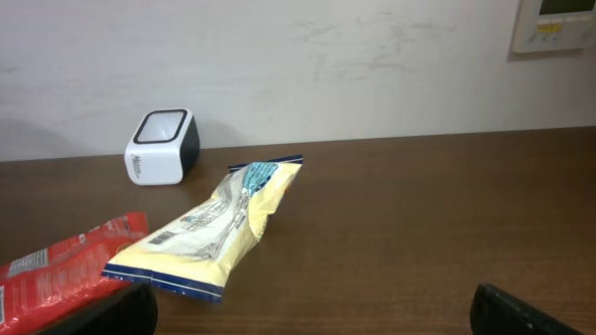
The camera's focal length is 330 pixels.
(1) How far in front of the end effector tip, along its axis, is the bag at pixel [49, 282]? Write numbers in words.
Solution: sixteen centimetres
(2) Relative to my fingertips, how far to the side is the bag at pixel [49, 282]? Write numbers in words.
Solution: twenty-five centimetres left
